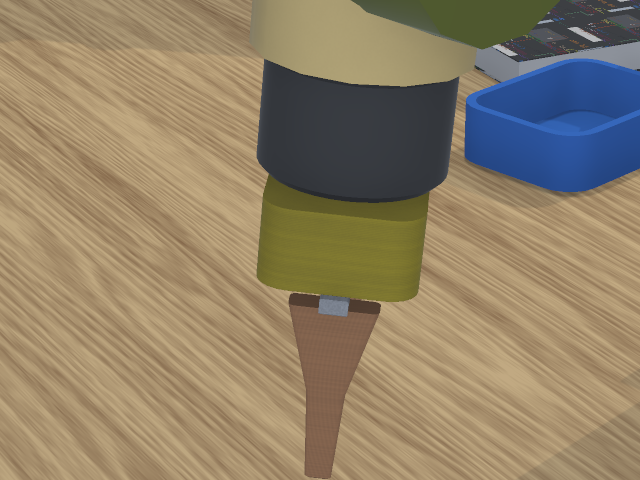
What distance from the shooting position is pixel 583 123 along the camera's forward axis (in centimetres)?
142.0

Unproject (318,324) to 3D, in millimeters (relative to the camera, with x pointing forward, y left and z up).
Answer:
(765, 1, -31)

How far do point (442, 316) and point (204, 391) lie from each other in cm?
15.4

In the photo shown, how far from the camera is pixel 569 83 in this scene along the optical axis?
1.435 meters

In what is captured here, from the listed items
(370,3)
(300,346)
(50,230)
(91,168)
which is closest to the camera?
(370,3)

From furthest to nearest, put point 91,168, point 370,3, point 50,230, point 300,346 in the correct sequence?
point 91,168, point 50,230, point 300,346, point 370,3

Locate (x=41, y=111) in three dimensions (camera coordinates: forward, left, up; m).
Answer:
(1.450, 0.193, 0.089)

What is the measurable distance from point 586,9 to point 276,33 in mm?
874

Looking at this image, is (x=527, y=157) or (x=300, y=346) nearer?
(x=300, y=346)

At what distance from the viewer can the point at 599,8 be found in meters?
1.585

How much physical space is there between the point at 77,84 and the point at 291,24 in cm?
78.3

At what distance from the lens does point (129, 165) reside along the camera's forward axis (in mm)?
1359

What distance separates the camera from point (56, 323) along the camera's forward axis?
1148mm

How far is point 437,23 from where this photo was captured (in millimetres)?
698

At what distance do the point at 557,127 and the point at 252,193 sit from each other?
0.753 feet

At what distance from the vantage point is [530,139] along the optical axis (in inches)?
51.98

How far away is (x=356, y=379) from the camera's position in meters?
1.088

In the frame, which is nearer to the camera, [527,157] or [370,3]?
[370,3]

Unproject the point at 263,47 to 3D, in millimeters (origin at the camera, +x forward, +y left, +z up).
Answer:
(750, 20, 69)

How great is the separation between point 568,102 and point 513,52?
72 millimetres

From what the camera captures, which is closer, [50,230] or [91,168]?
[50,230]

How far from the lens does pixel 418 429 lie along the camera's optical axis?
104.0 cm

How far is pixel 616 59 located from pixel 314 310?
2.619ft
